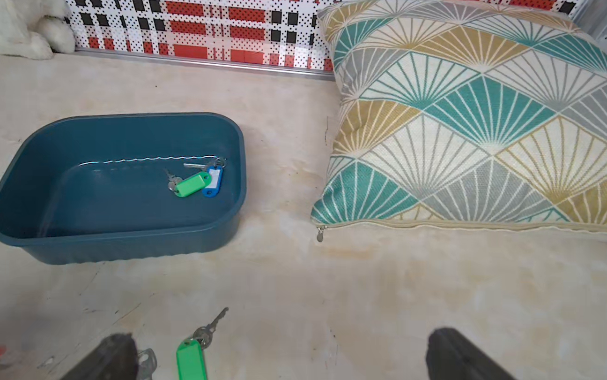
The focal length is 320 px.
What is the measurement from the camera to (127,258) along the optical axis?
328mm

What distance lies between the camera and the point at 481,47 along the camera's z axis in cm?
34.5

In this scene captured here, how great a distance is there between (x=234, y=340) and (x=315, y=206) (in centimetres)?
14.3

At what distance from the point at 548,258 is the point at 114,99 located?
0.646m

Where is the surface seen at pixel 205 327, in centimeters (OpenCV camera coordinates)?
(-9.6, 12.5, 30.6)

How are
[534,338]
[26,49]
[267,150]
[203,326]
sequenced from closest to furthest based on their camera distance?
[203,326] < [534,338] < [267,150] < [26,49]

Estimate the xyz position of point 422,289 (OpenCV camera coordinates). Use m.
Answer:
(0.129, 0.100, 0.361)

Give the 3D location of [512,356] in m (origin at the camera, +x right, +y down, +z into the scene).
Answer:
(0.202, 0.150, 0.331)

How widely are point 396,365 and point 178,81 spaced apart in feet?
1.657

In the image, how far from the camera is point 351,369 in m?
0.303

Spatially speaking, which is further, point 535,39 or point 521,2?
point 521,2

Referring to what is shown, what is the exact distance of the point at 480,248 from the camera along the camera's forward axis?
0.402 m

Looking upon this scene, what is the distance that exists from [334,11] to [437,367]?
1.717ft

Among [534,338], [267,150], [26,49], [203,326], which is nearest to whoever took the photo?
[203,326]

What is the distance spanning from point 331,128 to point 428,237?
0.682 ft

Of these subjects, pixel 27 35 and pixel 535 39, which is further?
pixel 27 35

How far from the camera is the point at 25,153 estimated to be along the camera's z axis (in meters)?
0.325

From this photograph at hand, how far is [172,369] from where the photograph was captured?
28.1cm

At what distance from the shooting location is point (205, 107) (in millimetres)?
502

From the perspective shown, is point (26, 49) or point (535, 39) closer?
point (535, 39)

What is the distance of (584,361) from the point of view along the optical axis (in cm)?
33.6

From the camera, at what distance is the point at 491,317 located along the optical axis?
0.352 metres

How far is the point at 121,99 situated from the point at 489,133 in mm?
514
